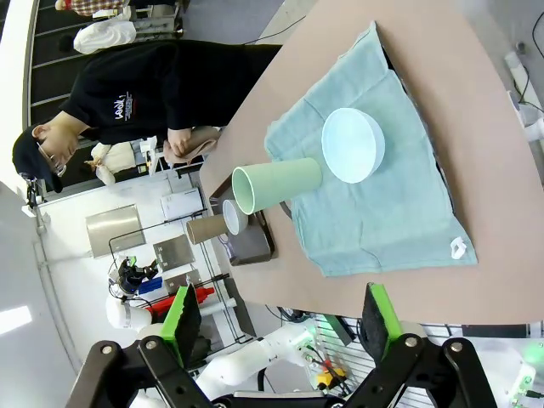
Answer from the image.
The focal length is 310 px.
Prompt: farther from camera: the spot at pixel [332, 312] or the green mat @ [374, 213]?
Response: the spot at pixel [332, 312]

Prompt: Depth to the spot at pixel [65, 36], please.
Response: 160.8 inches

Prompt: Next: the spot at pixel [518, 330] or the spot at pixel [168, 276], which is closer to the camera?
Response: the spot at pixel [518, 330]

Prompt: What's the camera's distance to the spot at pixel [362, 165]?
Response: 17.2 inches

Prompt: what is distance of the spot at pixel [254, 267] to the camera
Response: 41.5 inches

